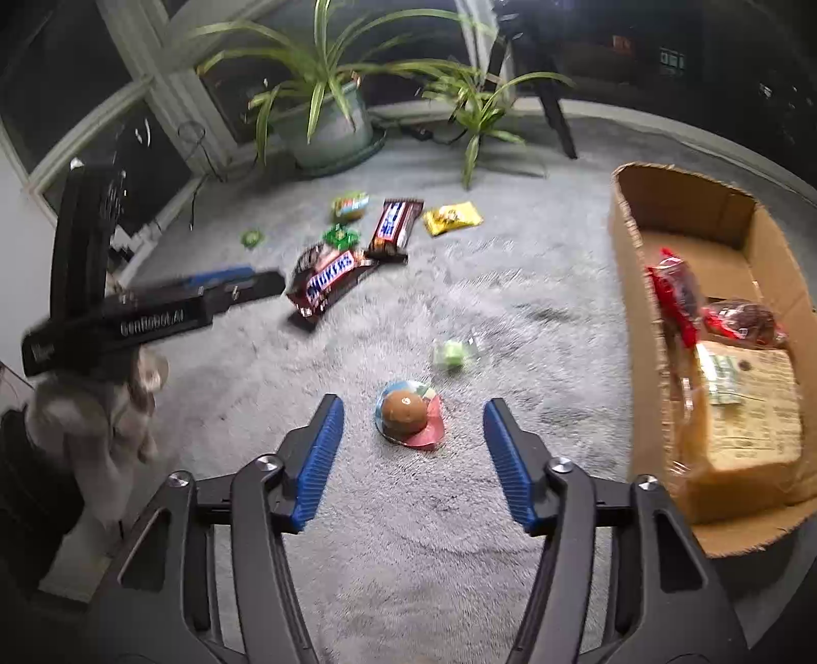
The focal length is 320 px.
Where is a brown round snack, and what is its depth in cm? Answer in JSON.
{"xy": [404, 409], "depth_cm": 17.8}
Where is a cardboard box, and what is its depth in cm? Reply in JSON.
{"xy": [656, 192], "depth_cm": 18.5}
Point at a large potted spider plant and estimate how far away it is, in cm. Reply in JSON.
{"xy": [325, 130], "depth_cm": 34.9}
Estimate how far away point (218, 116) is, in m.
0.570
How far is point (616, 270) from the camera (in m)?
0.206
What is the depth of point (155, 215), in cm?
57.5
